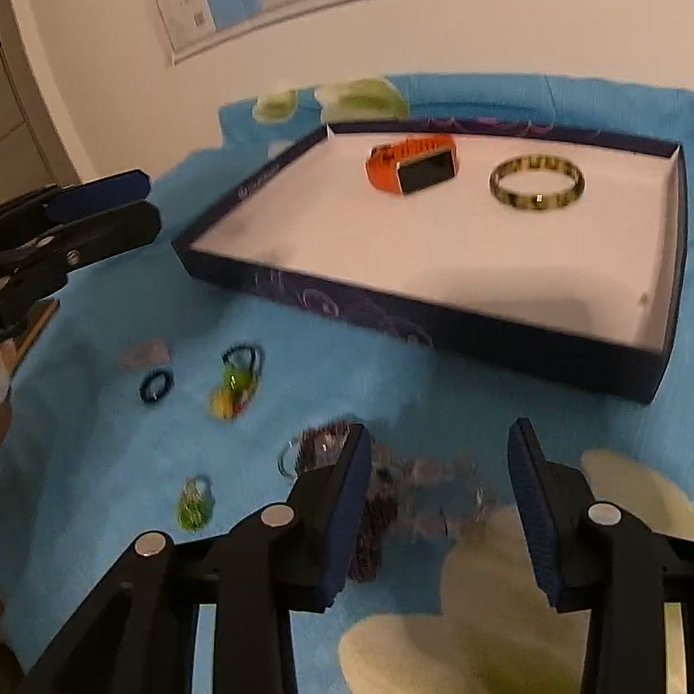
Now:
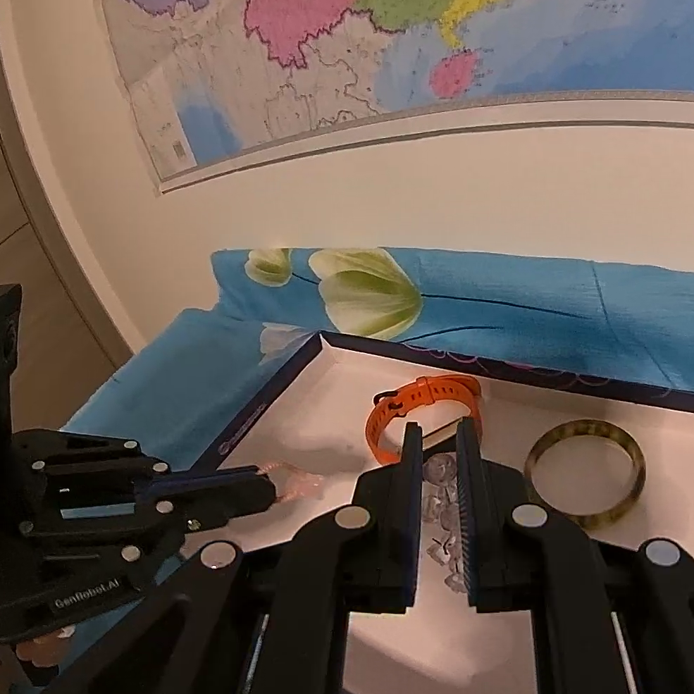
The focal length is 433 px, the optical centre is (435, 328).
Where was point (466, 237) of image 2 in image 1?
[448, 62]
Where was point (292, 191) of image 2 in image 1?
[305, 40]
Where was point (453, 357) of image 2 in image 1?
[434, 123]
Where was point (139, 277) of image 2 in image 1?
[133, 159]
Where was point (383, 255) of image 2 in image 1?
[380, 79]
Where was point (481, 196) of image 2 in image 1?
[461, 29]
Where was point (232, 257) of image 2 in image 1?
[240, 106]
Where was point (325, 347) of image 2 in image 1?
[329, 134]
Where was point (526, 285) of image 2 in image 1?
[494, 90]
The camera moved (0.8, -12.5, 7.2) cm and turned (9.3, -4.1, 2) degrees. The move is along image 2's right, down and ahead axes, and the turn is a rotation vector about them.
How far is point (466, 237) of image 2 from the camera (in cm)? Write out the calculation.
Match in image 1: (448, 62)
Lens distortion: too large to triangulate
Estimated depth ~ 31.8 cm
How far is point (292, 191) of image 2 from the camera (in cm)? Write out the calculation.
Match in image 1: (305, 40)
Lens distortion: too large to triangulate
Estimated depth ~ 38.3 cm
